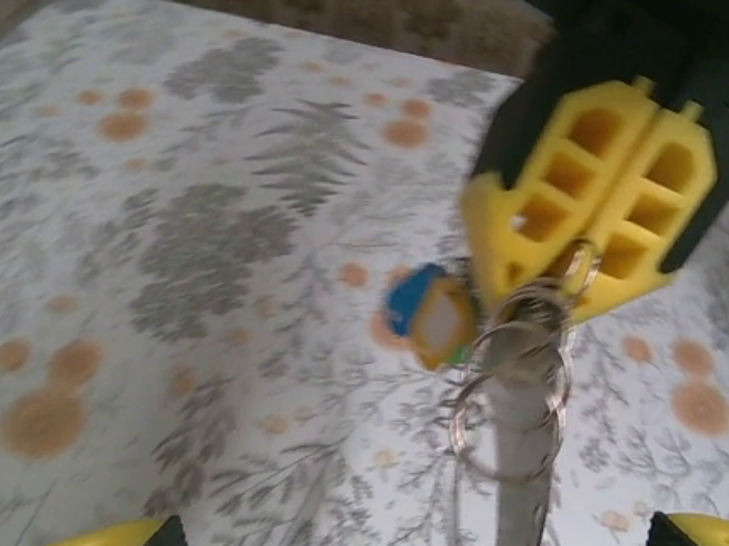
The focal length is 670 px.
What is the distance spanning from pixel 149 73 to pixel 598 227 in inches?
22.37

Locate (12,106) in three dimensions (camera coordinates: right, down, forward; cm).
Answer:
(-29.9, -14.2, 58.8)

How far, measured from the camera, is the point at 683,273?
49.4 centimetres

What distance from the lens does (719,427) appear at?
40.1 centimetres

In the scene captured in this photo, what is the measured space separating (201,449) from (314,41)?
1.514ft

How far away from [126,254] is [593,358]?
331 millimetres

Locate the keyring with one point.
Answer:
(523,407)

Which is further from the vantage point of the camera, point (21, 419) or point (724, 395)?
point (724, 395)

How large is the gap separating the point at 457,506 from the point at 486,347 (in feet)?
0.764

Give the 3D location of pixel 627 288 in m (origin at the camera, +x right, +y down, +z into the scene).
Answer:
(0.065, 0.004, 0.159)

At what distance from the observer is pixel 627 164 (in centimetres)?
15.1

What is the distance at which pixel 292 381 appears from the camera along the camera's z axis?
411mm

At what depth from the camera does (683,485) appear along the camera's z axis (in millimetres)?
373

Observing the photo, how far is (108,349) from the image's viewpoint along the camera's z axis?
421mm

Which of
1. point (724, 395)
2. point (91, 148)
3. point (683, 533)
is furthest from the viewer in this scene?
point (91, 148)

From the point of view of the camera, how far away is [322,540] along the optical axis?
0.345m

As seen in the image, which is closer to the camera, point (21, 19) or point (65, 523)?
point (65, 523)

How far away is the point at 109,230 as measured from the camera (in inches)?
19.41
